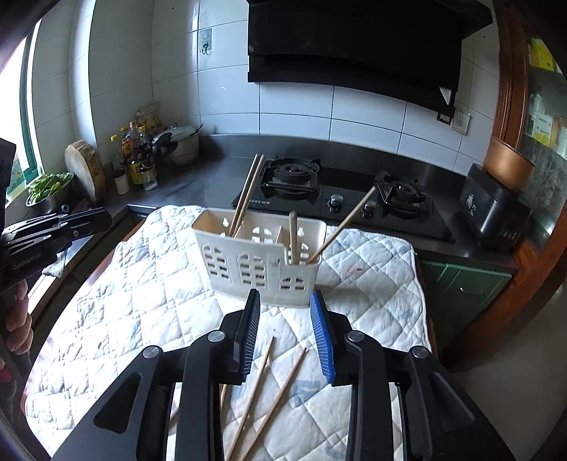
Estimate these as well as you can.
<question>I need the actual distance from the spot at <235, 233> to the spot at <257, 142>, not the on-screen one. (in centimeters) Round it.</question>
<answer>79 centimeters</answer>
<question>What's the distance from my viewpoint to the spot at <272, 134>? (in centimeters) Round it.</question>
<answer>96 centimeters</answer>
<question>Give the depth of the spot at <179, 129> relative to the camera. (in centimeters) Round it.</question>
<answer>86 centimeters</answer>
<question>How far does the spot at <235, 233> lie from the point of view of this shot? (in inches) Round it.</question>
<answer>14 inches</answer>
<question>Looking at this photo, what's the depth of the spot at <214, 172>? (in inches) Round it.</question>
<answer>35 inches</answer>
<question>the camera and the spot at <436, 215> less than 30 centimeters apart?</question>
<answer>no</answer>
